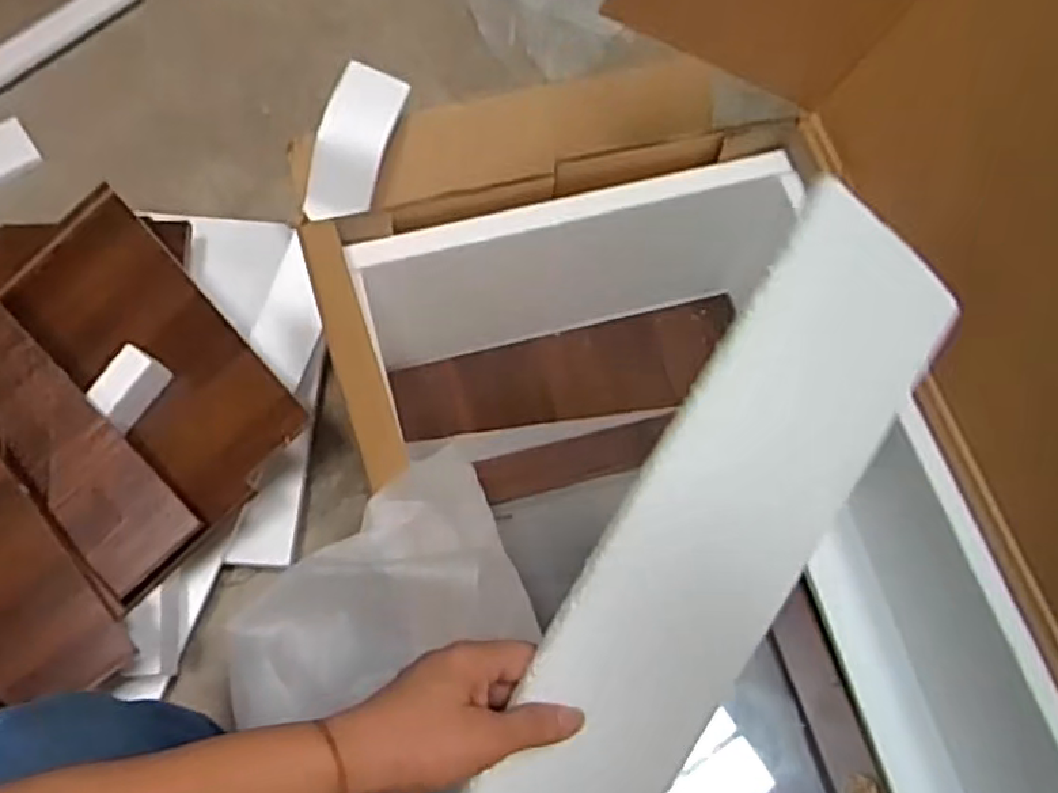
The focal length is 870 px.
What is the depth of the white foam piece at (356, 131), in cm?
85.6
